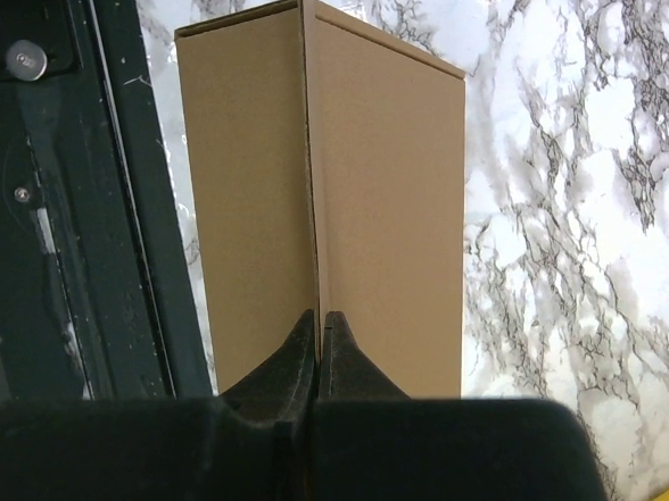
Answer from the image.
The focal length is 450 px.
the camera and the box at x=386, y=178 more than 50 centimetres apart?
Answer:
no
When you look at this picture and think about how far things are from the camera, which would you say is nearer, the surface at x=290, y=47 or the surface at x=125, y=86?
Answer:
surface at x=290, y=47
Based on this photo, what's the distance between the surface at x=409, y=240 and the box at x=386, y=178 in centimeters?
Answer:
3.9
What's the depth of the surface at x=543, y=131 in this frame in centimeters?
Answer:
35.6
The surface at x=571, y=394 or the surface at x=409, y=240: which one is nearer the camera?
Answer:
surface at x=409, y=240
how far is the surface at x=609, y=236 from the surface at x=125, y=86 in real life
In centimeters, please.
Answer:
40.8
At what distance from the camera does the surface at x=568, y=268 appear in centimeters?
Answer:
36.4
